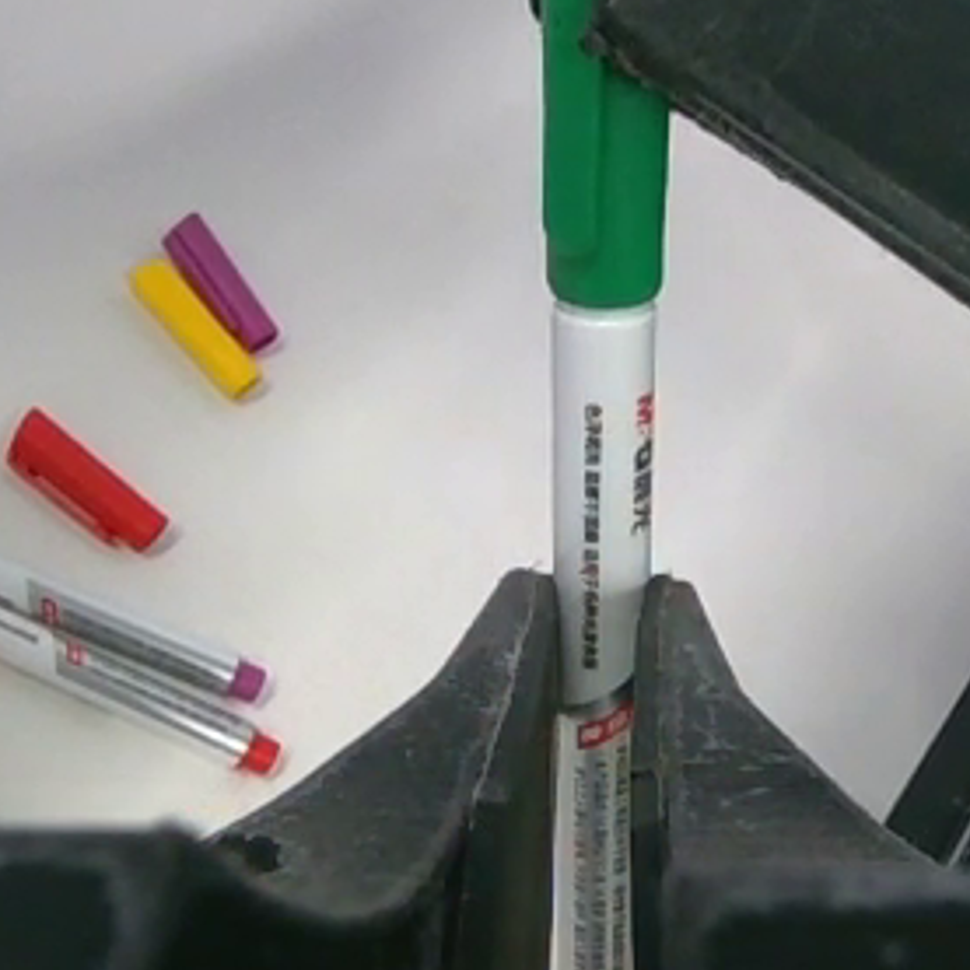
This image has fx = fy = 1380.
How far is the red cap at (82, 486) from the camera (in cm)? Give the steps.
Real size ≈ 4.3 cm
Edge pixels: (14, 429), (156, 549)
Size in pixels = sqrt((156 - 14)^2 + (549 - 429)^2) = 186 px
Distance from the camera = focal length * real size / size in pixels = 1380 * 4.3 / 186 = 31.9 cm
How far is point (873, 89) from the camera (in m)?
0.121
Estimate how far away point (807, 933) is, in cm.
3.4
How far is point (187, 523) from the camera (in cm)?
34.3
